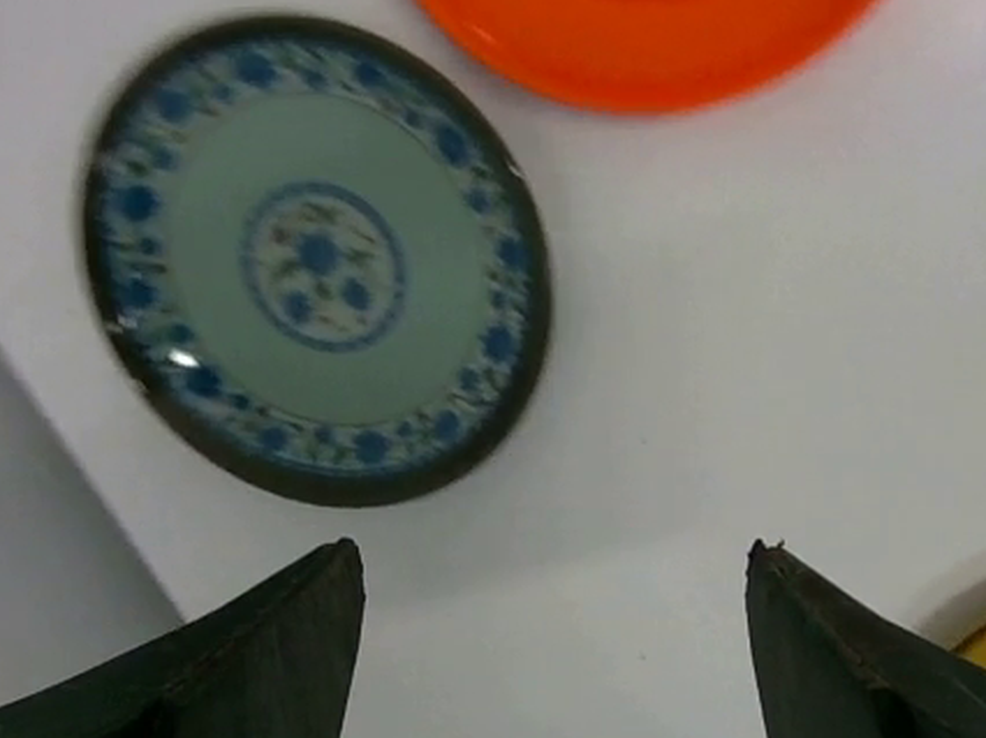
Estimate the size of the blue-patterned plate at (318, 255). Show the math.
Real size ≈ 15.0 cm
Edges: (174, 45), (459, 472)
Apparent size = √((459 − 174)² + (472 − 45)²) = 513 px
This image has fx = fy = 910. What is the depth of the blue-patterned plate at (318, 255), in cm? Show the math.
Depth = focal length × real size / apparent size = 910 × 15.0 / 513 = 26.6 cm
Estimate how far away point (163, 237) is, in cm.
28.8
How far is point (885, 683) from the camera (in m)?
0.087
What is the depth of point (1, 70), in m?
0.276
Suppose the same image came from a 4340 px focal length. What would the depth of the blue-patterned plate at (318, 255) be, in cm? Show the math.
Depth = focal length × real size / apparent size = 4340 × 15.0 / 513 = 126.9 cm
